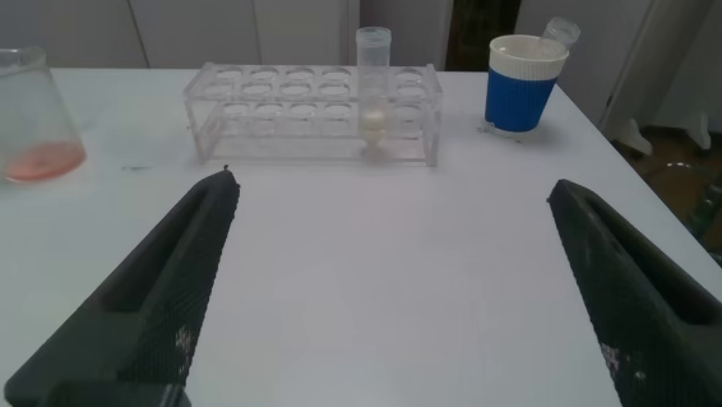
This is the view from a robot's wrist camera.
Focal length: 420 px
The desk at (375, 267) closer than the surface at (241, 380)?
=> No.
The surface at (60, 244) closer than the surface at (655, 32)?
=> Yes.
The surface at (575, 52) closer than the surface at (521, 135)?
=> No.
